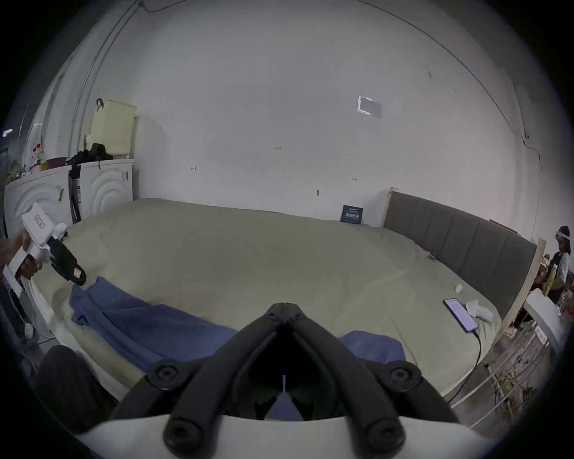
Pixel (311, 268) vs pixel (378, 249), which is nearer the lens?
Answer:
pixel (311, 268)
Which is farther out, pixel (282, 116) or pixel (381, 209)?
Answer:
pixel (381, 209)
Guess how far pixel (184, 217) is from the lens. Answer in inches. Round it.
Answer:
32
What is the direct line distance between pixel (311, 268) and pixel (323, 142), in inches? Round it.
Answer:
39
Which is closest to the camera between pixel (323, 142) and pixel (297, 282)?
Answer:
pixel (297, 282)
